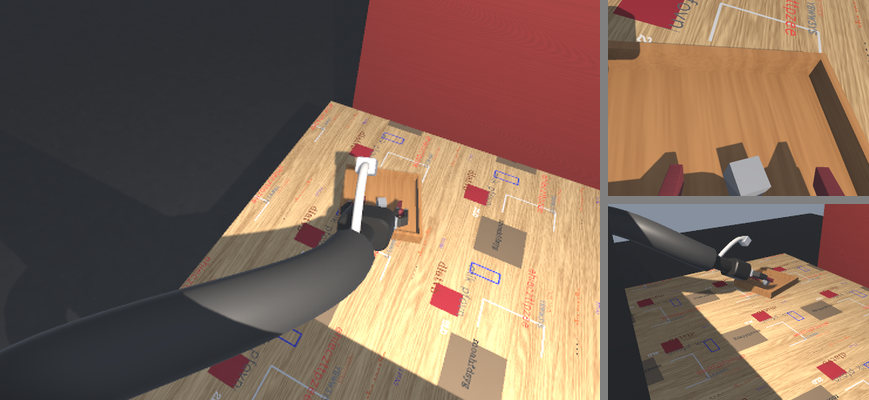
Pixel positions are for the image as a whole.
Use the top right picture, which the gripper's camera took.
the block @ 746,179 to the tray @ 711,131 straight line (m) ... 0.042
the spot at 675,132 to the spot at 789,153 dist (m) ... 0.072
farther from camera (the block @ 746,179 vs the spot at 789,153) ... spot at 789,153
